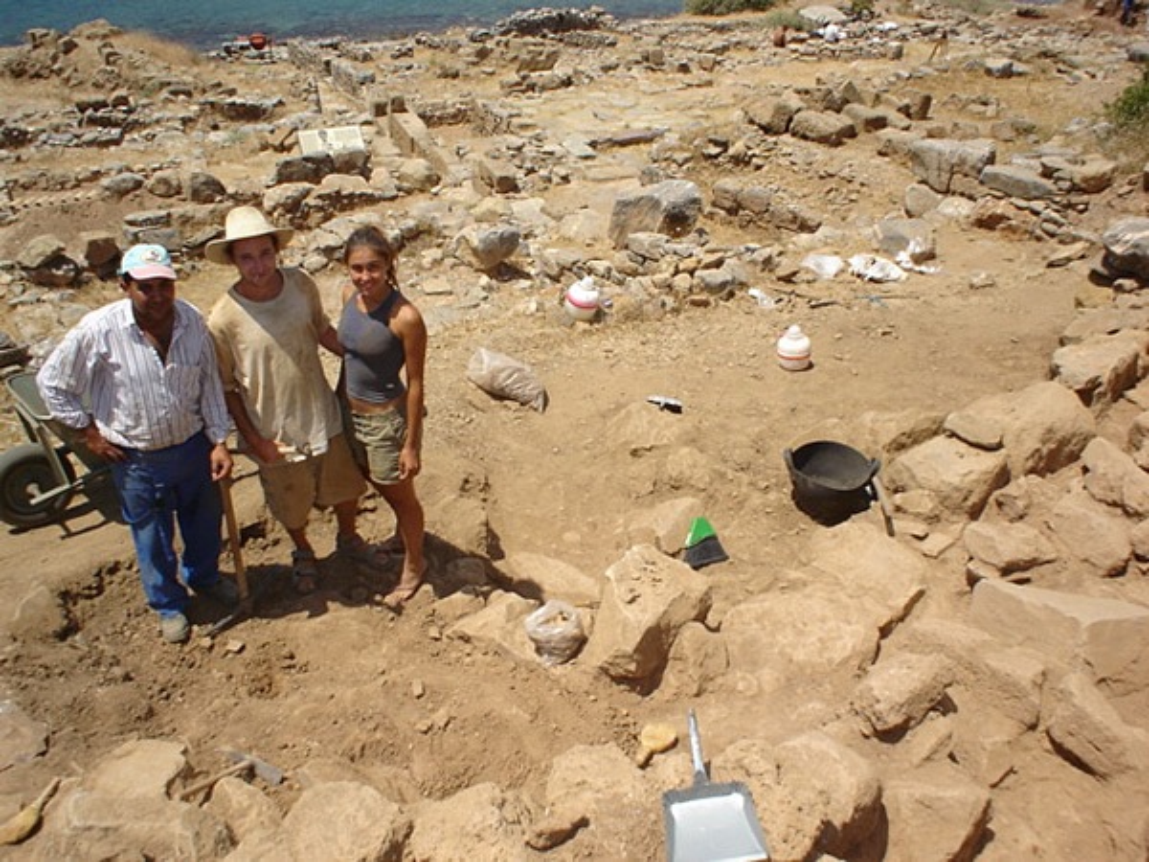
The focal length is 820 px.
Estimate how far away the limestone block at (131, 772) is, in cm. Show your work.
Edges: (91, 770), (186, 770)
True size ≈ 33.7 cm
Apparent size = 186 − 91 = 95 px
Depth = focal length × true size ÷ apparent size = 820 × 33.7 ÷ 95 = 290.9 cm
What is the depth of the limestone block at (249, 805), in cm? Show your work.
Edges: (222, 778), (263, 832)
True size ≈ 23.5 cm
Apparent size = √((263 − 222)² + (832 − 778)²) = 68 px
Depth = focal length × true size ÷ apparent size = 820 × 23.5 ÷ 68 = 283.4 cm
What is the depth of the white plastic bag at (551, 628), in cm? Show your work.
Edges: (524, 631), (587, 631)
True size ≈ 29.7 cm
Apparent size = 587 − 524 = 63 px
Depth = focal length × true size ÷ apparent size = 820 × 29.7 ÷ 63 = 386.6 cm
